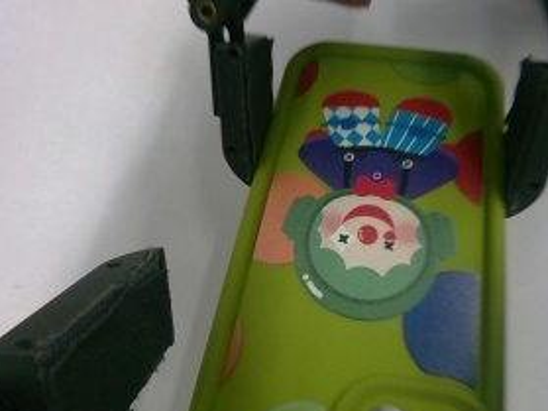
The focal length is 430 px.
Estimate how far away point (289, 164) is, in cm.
12.7
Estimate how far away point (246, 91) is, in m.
0.114
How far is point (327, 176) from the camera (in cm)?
12.4
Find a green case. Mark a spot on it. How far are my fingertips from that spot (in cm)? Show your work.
Where the fingertips would meet: pixel (376, 260), depth ≈ 11.2 cm
Green case: pixel (354, 360), depth ≈ 10.2 cm
Ahead = object depth − fingertip depth = 10.2 − 11.2 = -1.0 cm
Right of the fingertips ≈ -0.6 cm
Down from the fingertips ≈ 2.3 cm
Distance = √(ahead² + right² + down²) = √((-1.0)² + (-0.6)² + 2.3²) = 2.6 cm
